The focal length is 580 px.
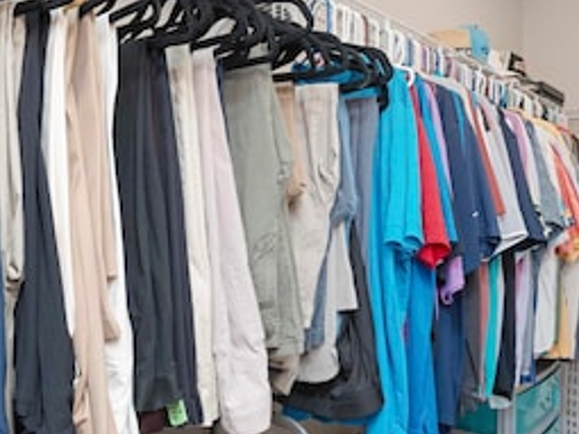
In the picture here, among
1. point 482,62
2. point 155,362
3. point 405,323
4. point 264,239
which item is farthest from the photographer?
point 482,62

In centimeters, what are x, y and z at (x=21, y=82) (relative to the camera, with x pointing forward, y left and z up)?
(73, 32, 16)

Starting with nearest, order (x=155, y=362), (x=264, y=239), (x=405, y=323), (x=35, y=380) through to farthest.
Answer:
(x=35, y=380), (x=155, y=362), (x=264, y=239), (x=405, y=323)

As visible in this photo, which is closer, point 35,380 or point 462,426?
point 35,380

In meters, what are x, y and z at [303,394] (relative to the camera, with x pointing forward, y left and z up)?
(1.18, -0.03, -0.36)

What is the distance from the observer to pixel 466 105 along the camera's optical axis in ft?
4.78

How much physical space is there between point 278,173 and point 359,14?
2.26 ft

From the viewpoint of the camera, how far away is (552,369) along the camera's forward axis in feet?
7.23

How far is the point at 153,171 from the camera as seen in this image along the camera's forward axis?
2.80 feet

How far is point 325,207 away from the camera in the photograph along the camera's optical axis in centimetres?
110

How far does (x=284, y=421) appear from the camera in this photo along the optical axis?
122 centimetres

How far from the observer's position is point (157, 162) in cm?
86

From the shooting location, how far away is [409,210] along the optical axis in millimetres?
1188

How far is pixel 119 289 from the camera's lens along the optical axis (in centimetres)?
75

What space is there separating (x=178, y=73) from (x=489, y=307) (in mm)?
994

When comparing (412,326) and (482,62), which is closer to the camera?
(412,326)

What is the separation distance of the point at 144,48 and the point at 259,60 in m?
0.22

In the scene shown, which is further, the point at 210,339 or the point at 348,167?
the point at 348,167

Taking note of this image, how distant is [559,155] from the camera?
183 cm

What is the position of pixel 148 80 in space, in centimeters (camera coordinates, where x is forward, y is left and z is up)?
(88, 20, 20)

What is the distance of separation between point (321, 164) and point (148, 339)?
0.48m

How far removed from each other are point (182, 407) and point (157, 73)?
49 centimetres

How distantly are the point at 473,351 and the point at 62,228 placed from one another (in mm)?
1078
